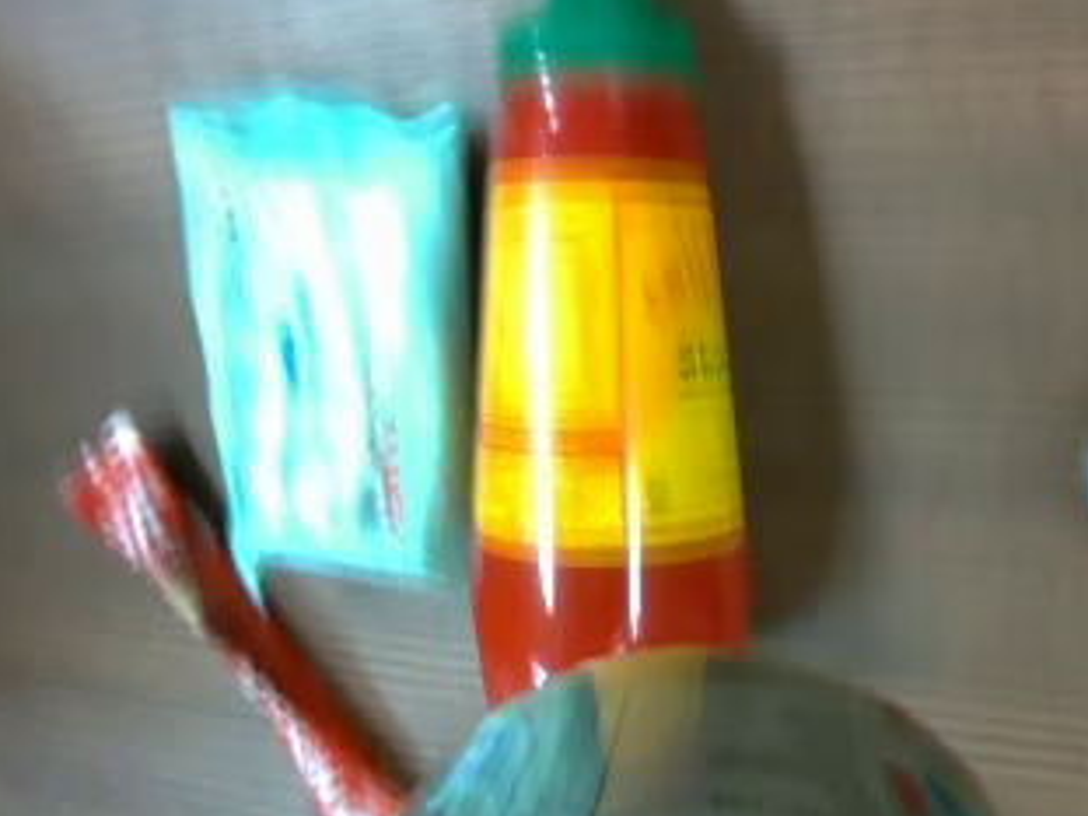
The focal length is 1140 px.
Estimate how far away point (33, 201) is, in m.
0.324
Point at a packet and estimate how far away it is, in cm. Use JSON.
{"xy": [323, 187], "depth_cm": 25.8}
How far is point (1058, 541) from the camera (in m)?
0.253
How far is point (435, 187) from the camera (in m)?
0.253
